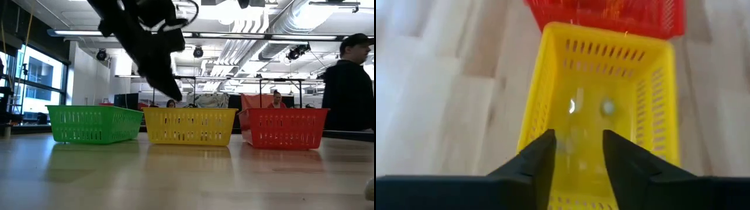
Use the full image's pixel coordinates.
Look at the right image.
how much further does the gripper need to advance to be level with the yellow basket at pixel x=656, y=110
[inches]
2.1
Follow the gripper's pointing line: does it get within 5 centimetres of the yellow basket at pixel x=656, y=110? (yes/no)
no
